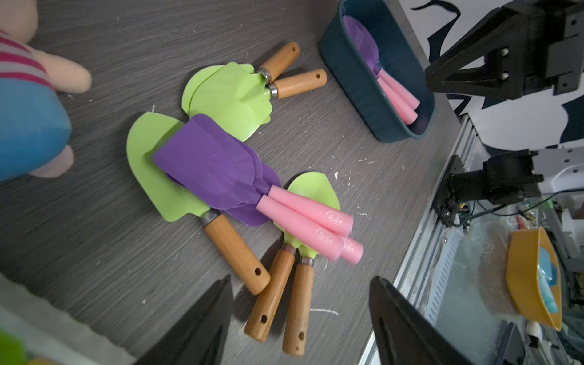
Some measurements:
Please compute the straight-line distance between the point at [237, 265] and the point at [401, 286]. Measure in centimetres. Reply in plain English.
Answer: Going straight from the point at [237, 265] to the point at [401, 286] covers 29.2 centimeters.
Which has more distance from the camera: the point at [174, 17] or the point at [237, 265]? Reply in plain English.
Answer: Given the point at [237, 265] and the point at [174, 17], the farther one from the lens is the point at [174, 17].
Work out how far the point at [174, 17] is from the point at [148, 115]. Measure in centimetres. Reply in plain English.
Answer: The straight-line distance between the point at [174, 17] and the point at [148, 115] is 12.0 centimeters.
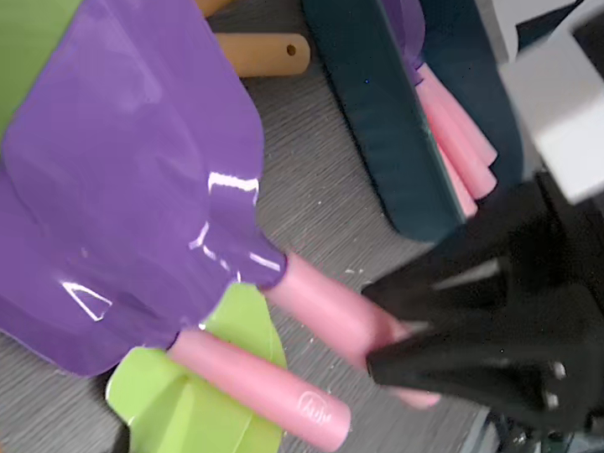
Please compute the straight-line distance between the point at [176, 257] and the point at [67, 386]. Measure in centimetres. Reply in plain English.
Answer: Going straight from the point at [176, 257] to the point at [67, 386] covers 9.6 centimeters.
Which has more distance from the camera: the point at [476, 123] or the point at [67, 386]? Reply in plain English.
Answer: Given the point at [67, 386] and the point at [476, 123], the farther one from the lens is the point at [476, 123].
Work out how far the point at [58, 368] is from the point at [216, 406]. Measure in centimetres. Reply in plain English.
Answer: The straight-line distance between the point at [58, 368] and the point at [216, 406] is 7.9 centimeters.
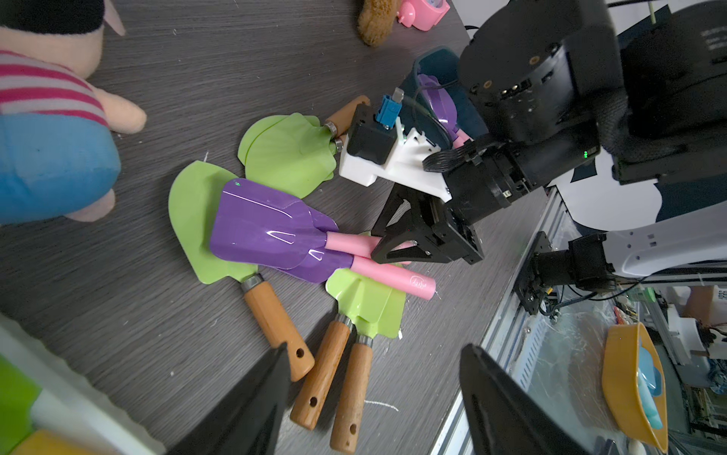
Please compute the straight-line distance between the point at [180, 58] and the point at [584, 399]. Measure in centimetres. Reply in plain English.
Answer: Going straight from the point at [180, 58] to the point at [584, 399] covers 82.3 centimeters.
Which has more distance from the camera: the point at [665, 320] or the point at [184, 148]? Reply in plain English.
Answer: Given the point at [184, 148] and the point at [665, 320], the farther one from the lens is the point at [665, 320].
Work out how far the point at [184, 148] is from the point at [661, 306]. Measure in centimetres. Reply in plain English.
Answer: The straight-line distance between the point at [184, 148] and the point at [661, 306] is 151.9 centimeters.
